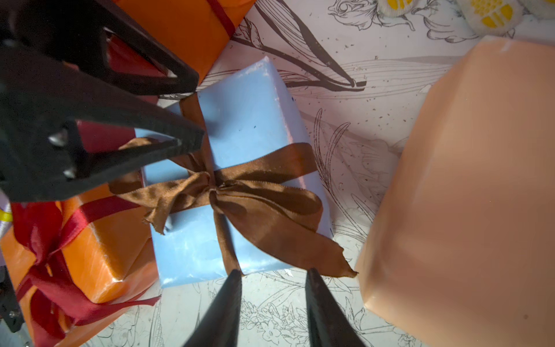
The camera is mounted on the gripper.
On which side, left or right, of the fingers is the brown ribbon at (216, 186)?
left
Estimate the straight-line distance from the gripper tips to the blue box at (249, 120). (in centimeters)
9.2 cm
Where along the depth axis is the brown ribbon at (216, 186), counting from the camera, in centimeters?
13.3 cm
Compute the up-down displacement of the brown ribbon at (216, 186) from the gripper's pointing axis in the tool frame. (in centimeters)
1.9 cm up
